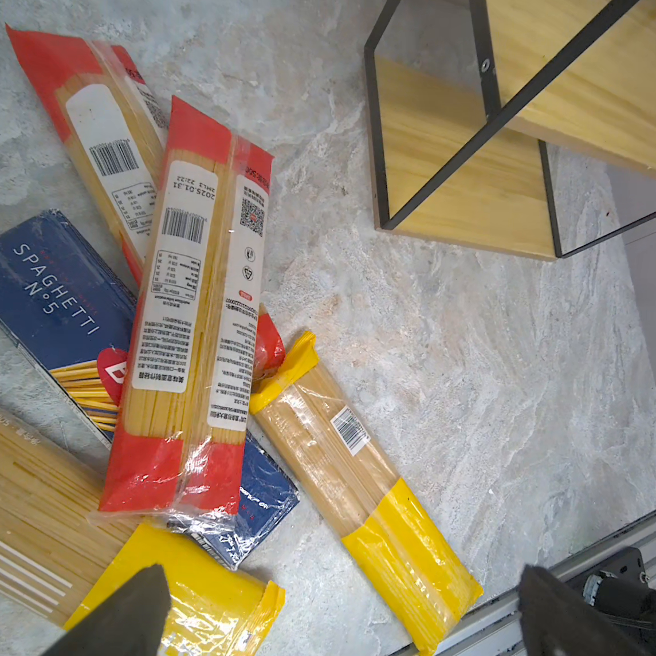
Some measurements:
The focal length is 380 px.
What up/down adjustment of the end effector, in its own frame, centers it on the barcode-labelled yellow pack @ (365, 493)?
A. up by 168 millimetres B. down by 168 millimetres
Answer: B.
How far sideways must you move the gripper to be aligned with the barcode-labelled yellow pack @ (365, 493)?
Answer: Right by 16 millimetres
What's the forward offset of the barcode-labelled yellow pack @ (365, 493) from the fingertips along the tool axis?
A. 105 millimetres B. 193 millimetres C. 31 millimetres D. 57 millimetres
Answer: B.
